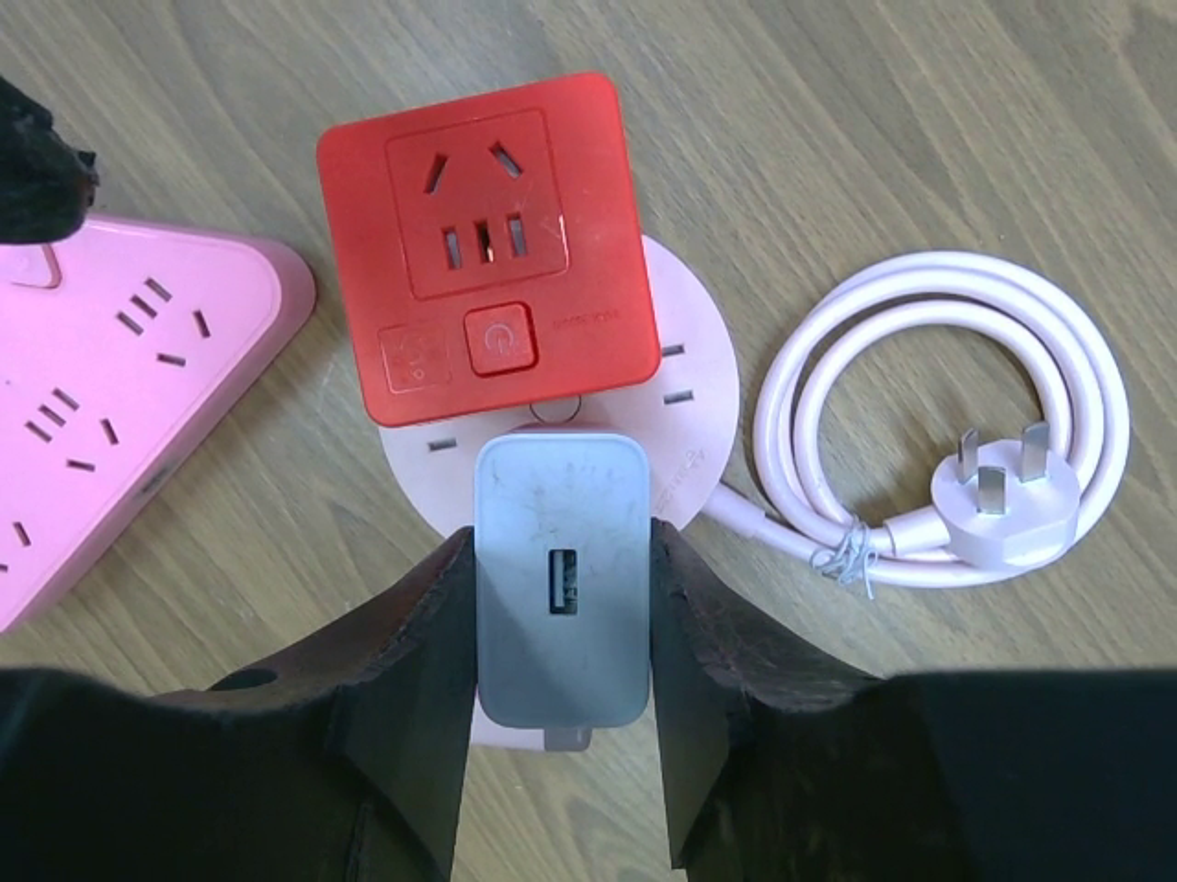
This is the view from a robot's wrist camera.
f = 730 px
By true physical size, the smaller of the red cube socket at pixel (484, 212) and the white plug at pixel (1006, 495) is the white plug.
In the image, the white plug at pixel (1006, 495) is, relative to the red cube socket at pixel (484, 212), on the right.
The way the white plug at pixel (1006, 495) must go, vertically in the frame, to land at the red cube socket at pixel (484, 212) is up.
